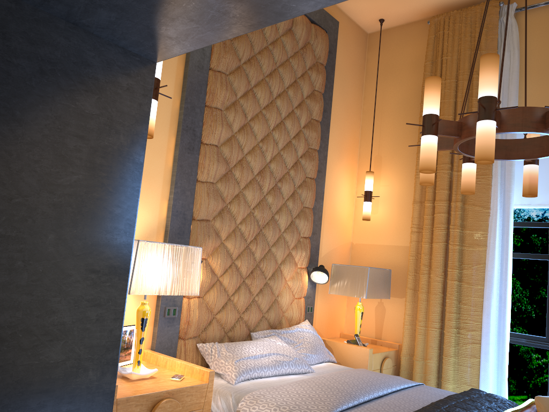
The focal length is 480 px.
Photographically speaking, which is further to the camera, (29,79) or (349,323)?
(349,323)

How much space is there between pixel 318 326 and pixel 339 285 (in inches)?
22.8

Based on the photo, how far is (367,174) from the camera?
513 centimetres

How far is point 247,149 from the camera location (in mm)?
3964

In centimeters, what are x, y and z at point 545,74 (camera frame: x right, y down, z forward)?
(249, -129, 436)

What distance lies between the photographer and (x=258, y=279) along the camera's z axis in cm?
405

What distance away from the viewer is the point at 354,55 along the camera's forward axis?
17.8ft

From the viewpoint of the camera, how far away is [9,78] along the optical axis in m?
1.46

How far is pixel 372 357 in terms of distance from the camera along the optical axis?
4.38 meters

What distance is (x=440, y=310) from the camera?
4476 mm

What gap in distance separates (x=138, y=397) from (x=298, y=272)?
2302 mm

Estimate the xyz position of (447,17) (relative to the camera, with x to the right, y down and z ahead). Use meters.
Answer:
(1.77, -2.03, 4.85)

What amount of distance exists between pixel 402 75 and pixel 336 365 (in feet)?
10.5

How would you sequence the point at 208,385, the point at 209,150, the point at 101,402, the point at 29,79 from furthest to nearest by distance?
the point at 209,150
the point at 208,385
the point at 101,402
the point at 29,79

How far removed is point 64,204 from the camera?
1.59m

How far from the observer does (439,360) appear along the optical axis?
4.47 metres

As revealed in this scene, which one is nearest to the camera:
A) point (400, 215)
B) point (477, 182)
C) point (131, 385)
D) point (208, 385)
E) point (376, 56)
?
point (131, 385)

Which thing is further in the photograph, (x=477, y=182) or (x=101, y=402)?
(x=477, y=182)

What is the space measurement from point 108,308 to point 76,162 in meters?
0.53

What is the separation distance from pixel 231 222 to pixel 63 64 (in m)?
2.32

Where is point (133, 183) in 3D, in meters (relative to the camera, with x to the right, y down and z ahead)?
(-0.53, -0.12, 1.80)

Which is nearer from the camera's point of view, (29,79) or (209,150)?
(29,79)

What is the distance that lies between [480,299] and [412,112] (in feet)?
6.86
